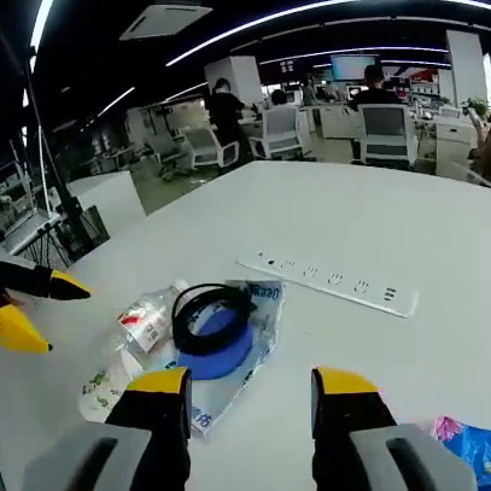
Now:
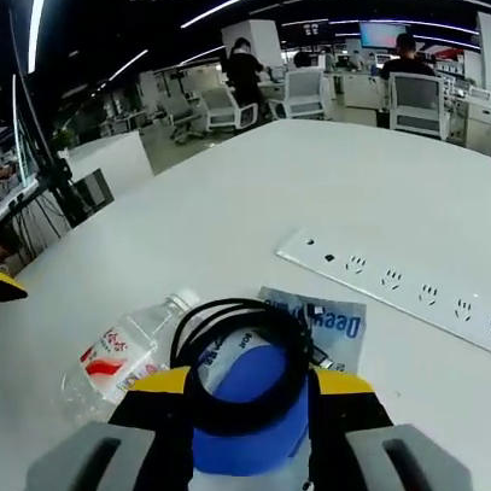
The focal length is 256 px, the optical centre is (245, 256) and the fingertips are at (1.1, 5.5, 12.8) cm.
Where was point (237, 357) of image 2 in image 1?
[210, 316]
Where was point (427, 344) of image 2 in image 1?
[331, 306]
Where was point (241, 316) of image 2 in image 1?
[212, 293]
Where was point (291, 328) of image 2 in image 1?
[242, 299]
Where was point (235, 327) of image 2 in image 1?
[210, 301]
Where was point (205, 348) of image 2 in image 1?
[191, 313]
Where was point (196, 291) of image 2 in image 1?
[185, 280]
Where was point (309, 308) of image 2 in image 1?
[251, 286]
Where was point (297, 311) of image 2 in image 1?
[243, 289]
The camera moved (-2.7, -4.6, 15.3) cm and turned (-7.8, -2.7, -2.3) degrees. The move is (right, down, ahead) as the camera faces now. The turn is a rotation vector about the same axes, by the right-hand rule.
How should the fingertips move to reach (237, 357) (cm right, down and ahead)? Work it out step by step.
Same point in image 1: (210, 316)
Lens distortion: small
With the camera's turn undone = (210, 316) rotated by (7.8, 2.7, 2.3) degrees = (221, 279)
Parallax in y = 279 - 357 = -78 px
Pixels from centre = 279 - 256 = 23 px
Depth = (focal length × move down - pixels from centre × move ahead) / parallax = (256 × (-4.6) - 23 × 15.3) / (-78) = (-1177.6 - 351.9) / (-78) = -1529.5 / (-78) = 19.6 cm
Right of the camera ≈ -0.7 cm
Down from the camera ≈ 8.2 cm
Offset = (right, down, depth) - fingertips = (-0.7, 8.2, 19.6) - (1.1, 5.5, 12.8) = (-1.8, 2.7, 6.8) cm
Between the fingers? no
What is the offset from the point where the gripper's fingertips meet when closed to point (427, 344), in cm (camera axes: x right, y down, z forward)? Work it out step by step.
Same point in image 1: (331, 306)
Lens distortion: too large to triangulate
Depth by eye ≈ 16.3 cm
Right of the camera ≈ 15.2 cm
Down from the camera ≈ 7.3 cm
Offset = (right, down, depth) - fingertips = (15.2, 7.3, 16.3) - (1.1, 5.5, 12.8) = (14.1, 1.8, 3.5) cm
Between the fingers? no
